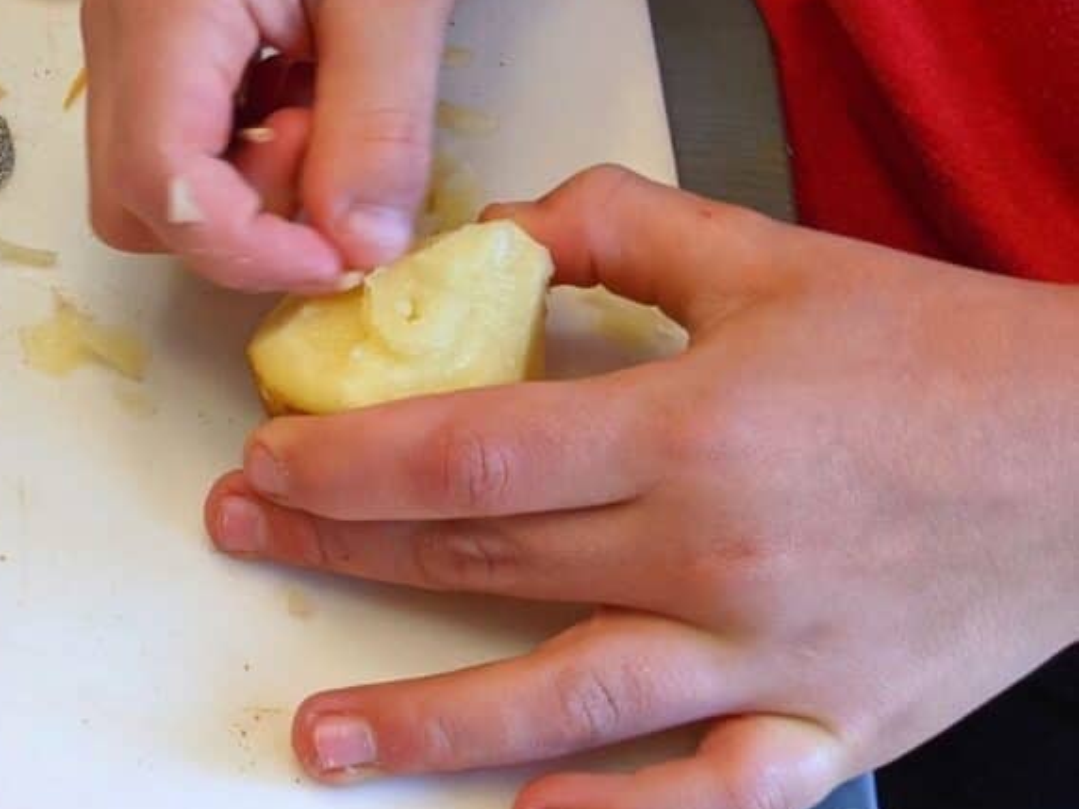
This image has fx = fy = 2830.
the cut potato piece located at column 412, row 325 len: 7.5 centimeters
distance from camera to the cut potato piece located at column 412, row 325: 68.7 centimeters
